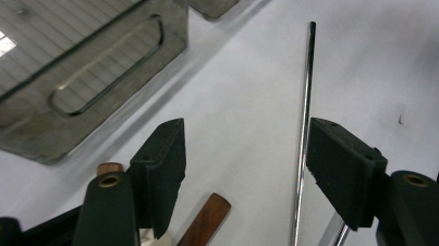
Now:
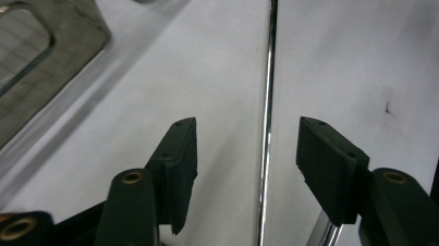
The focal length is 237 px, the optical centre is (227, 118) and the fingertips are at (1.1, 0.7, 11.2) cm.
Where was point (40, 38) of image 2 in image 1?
[155, 39]
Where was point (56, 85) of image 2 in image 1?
[148, 75]
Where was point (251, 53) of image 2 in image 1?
[293, 67]
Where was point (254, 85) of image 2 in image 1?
[295, 91]
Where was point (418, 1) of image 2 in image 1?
[429, 37]
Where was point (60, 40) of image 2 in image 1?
[163, 42]
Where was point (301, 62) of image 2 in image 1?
[332, 78]
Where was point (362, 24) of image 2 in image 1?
[382, 52]
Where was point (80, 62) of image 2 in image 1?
[166, 60]
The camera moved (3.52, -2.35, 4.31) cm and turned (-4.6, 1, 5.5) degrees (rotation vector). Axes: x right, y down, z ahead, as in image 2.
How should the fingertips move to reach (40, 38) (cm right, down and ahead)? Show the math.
Match in image 1: (155, 39)
Lens distortion: small
With the camera's turn undone = (155, 39) rotated by (4.6, -1, -5.5) degrees = (140, 25)
Disparity in x = 140 - 40 = 100 px
Pixels from centre = 140 - 227 = -87 px
Depth = (focal length * move right - pixels from centre * move ahead) / disparity = (237 * 3.52 - (-87) * 4.31) / 100 = (834.24 - (-374.97)) / 100 = 1209.21 / 100 = 12.1 cm
Right of the camera ≈ -9.7 cm
Down from the camera ≈ -4.1 cm
From the fingertips = (right, down, depth) - fingertips = (-9.7, -4.1, 12.1) - (1.1, 0.7, 11.2) = (-10.8, -4.8, 0.9) cm
Between the fingers? no
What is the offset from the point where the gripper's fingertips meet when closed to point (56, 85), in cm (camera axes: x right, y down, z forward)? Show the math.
Match in image 1: (148, 75)
Lens distortion: small
With the camera's turn undone = (148, 75) rotated by (4.6, -1, -5.5) degrees = (137, 63)
Disparity in x = 137 - 56 = 81 px
Pixels from centre = 137 - 227 = -90 px
Depth = (focal length * move right - pixels from centre * move ahead) / disparity = (237 * 3.52 - (-90) * 4.31) / 81 = (834.24 - (-387.9)) / 81 = 1222.14 / 81 = 15.1 cm
Right of the camera ≈ -11.1 cm
Down from the camera ≈ -2.1 cm
From the fingertips = (right, down, depth) - fingertips = (-11.1, -2.1, 15.1) - (1.1, 0.7, 11.2) = (-12.2, -2.8, 3.9) cm
Between the fingers? no
